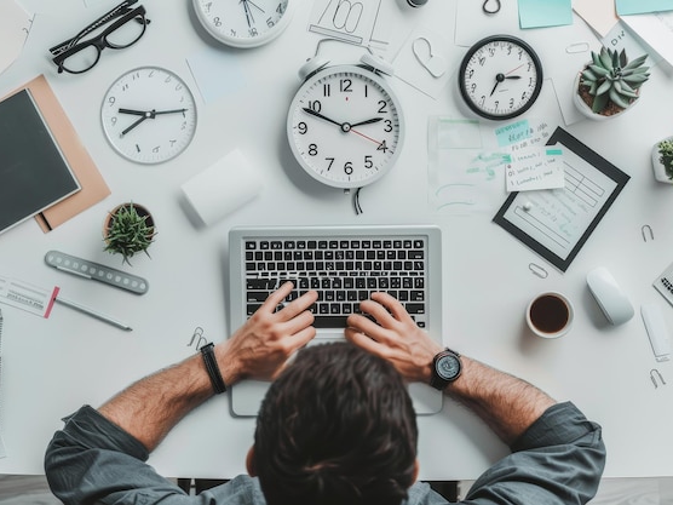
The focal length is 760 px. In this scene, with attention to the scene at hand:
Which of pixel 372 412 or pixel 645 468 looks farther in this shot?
pixel 645 468

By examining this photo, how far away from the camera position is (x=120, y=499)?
127 centimetres

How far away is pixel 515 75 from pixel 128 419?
96 centimetres

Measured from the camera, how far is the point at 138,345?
57.8 inches

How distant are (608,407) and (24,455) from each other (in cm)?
112

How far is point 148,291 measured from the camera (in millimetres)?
1468

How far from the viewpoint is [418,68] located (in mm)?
1457

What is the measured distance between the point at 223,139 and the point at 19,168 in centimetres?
39

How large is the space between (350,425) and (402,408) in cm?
8

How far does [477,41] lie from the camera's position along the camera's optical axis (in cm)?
145

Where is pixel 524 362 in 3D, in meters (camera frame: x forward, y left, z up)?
(1.46, -0.36, -0.21)

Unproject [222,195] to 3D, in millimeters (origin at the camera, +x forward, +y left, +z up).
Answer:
(1444, 216, 107)

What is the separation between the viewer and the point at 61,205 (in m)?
1.47

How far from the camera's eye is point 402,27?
1456 millimetres

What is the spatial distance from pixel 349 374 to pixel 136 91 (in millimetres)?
748

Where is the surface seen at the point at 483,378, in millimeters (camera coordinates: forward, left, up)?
(1415, -273, -234)

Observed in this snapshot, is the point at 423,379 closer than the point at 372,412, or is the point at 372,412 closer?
the point at 372,412

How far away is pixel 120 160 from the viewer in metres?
1.47

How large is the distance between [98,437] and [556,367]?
0.86 m

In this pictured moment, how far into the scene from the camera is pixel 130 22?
57.3 inches

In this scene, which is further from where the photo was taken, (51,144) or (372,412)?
(51,144)
